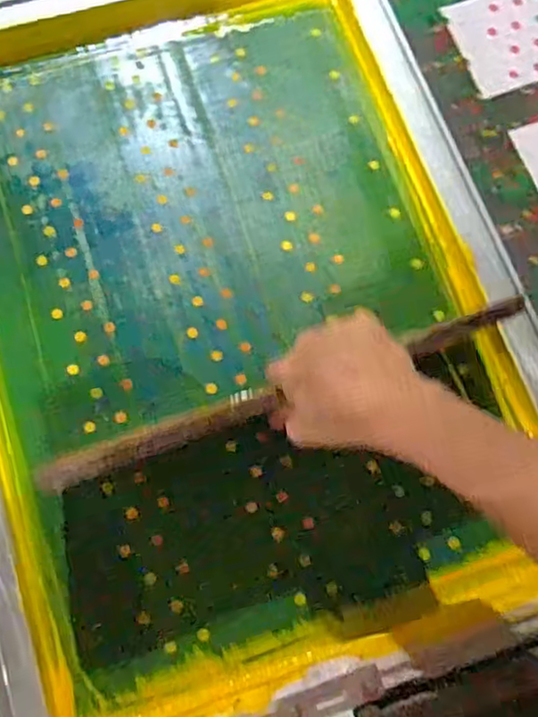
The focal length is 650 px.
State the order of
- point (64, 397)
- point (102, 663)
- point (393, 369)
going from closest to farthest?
point (393, 369)
point (102, 663)
point (64, 397)

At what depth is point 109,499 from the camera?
1.819ft

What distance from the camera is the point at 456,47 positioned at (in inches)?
28.56

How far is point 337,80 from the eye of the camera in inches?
27.49

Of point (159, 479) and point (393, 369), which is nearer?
point (393, 369)

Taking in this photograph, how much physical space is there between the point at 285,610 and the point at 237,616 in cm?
3.9

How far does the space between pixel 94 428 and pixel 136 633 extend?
0.18m

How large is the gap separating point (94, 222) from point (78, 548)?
30.8 centimetres

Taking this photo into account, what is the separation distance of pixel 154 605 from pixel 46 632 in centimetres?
8.8

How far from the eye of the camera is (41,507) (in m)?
0.54

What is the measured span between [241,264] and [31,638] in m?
0.37

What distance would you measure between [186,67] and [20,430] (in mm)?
413

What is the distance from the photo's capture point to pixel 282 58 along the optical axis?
709 mm

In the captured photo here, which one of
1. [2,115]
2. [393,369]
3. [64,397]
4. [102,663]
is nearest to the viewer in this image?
[393,369]

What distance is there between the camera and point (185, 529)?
1.809 ft

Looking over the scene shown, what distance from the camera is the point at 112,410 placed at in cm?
58.0

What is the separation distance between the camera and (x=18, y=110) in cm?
68.2

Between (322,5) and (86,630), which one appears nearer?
(86,630)

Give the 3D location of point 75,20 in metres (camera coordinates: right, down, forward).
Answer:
(-0.208, -0.358, 0.727)

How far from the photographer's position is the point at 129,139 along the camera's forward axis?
0.67 meters

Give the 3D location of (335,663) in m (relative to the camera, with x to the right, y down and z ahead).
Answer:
(0.052, 0.242, 0.498)

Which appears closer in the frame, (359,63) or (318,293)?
(318,293)

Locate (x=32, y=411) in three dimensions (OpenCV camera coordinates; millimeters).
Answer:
(-208, 50, 571)
